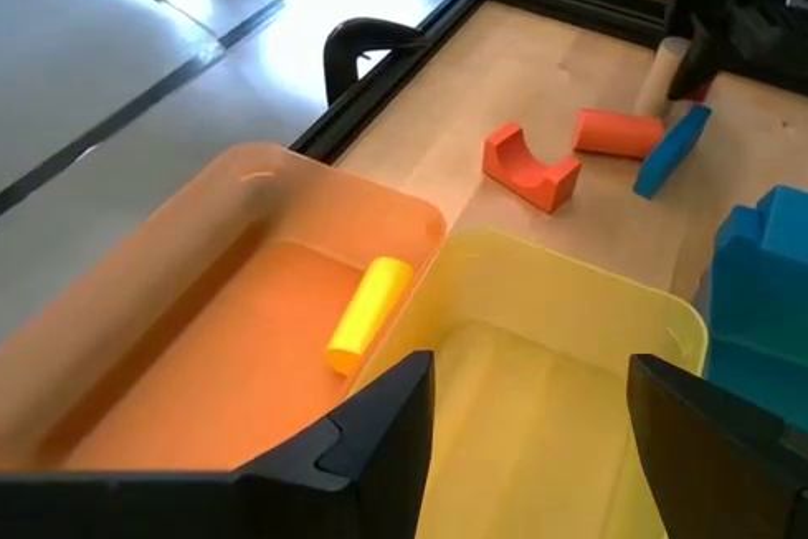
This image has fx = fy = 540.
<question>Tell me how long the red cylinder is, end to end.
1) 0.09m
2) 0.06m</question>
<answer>2)</answer>
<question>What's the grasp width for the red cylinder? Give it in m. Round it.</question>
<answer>0.03m</answer>
